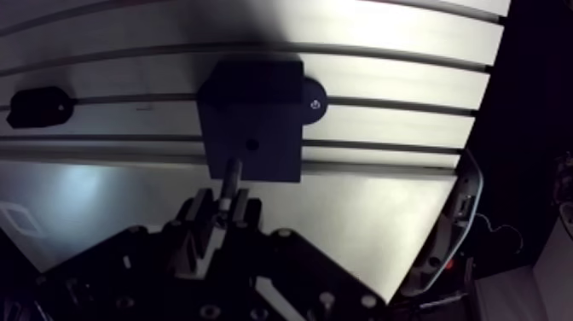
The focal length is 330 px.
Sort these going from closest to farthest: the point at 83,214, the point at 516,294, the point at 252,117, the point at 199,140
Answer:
1. the point at 252,117
2. the point at 199,140
3. the point at 83,214
4. the point at 516,294

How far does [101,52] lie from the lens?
0.270 m

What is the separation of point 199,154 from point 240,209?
0.212 m

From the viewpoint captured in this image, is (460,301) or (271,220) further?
(460,301)

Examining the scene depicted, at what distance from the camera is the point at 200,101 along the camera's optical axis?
22.1cm

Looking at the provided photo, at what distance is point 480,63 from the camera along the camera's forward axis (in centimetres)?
25.8

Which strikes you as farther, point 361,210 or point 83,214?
point 83,214

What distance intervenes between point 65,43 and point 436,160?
409 millimetres

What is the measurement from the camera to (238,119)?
0.749 feet

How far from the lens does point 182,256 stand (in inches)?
4.79

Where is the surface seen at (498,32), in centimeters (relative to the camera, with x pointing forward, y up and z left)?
(22.6, 12.2, -19.2)

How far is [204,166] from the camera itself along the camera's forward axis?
34.5cm

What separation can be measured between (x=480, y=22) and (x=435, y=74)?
6.6 centimetres

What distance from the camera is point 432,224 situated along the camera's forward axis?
15.11 inches

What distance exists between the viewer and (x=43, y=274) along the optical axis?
9.2 cm

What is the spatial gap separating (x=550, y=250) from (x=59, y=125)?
2.846 metres

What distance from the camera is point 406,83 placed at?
0.894 feet

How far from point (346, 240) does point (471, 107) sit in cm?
23.1

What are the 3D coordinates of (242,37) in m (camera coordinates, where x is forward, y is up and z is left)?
(0.254, 0.109, 0.034)

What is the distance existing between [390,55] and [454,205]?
0.204 metres

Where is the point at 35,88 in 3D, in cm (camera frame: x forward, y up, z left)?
(29.0, 9.4, 28.7)

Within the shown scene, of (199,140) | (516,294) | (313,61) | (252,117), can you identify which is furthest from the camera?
(516,294)
